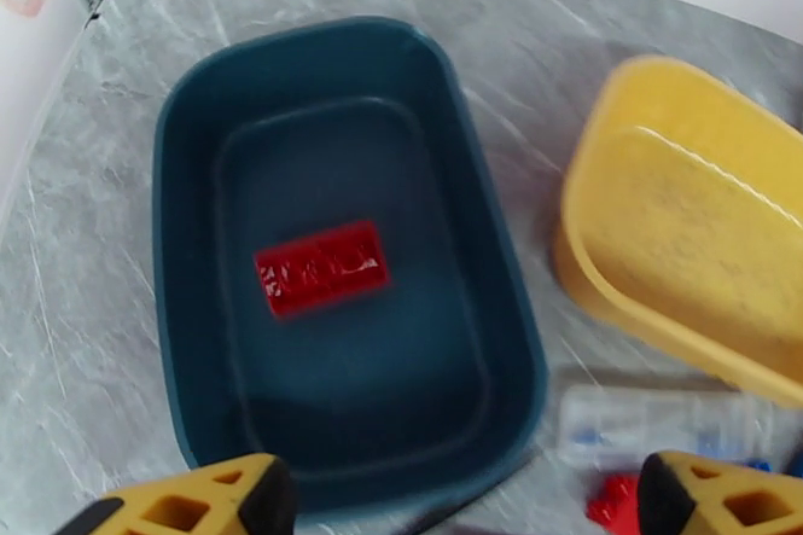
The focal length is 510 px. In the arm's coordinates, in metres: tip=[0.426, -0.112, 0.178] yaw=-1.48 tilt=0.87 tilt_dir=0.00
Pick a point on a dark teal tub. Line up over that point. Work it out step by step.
Dark teal tub: pixel (199, 155)
Spot straight below the gripper: (436, 448)
Error right in the image ≈ -0.147 m
Error up in the image ≈ 0.155 m
Image right, in the arm's axes = (cos(yaw), sin(yaw)) = (cos(-1.48), sin(-1.48)) = (0.091, -0.996)
Image up, in the arm's axes = (-sin(yaw), cos(yaw)) = (0.996, 0.091)
Move = error right · image right + error up · image up = -0.147 · (0.091, -0.996) + 0.155 · (0.996, 0.091) = (0.141, 0.161) m
Goal = tip + move = (0.426, -0.112) + (0.141, 0.161) = (0.567, 0.049) m
Distance to move = √(0.141² + 0.161²) = 0.214 m
Lined up before the move (within 0.02 m)? 0.214 ≥ 0.02, so no
